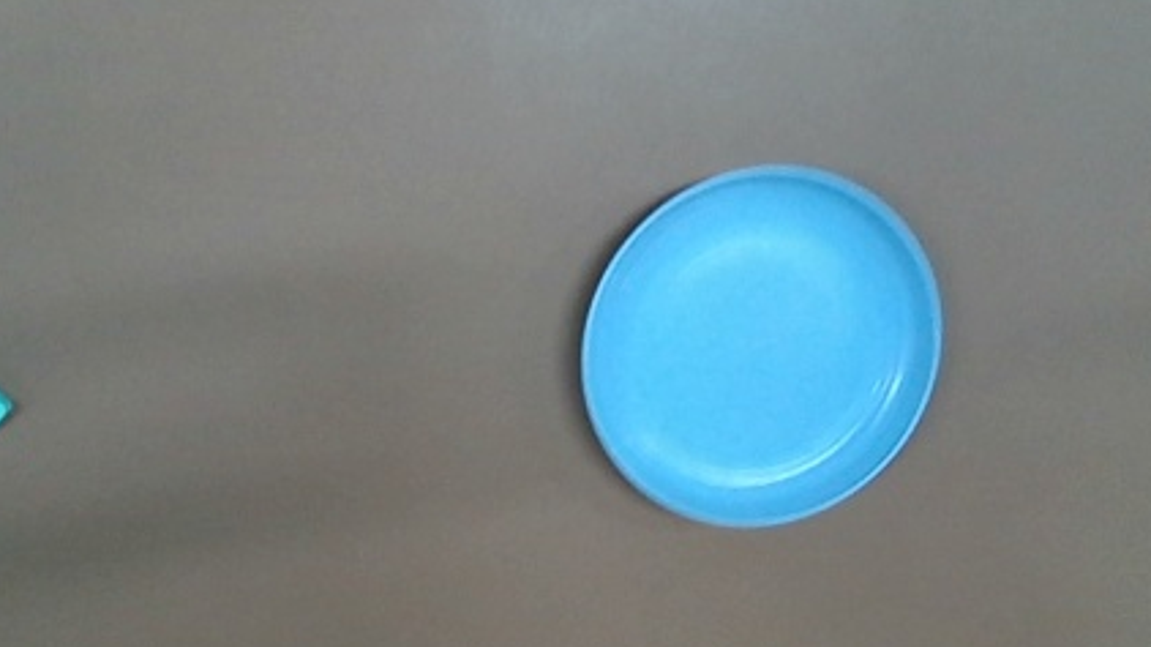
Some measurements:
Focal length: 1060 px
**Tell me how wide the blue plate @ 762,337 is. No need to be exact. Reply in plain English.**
Roughly 8 in.

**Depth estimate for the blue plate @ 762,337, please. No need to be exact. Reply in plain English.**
Estimated at 23 in.

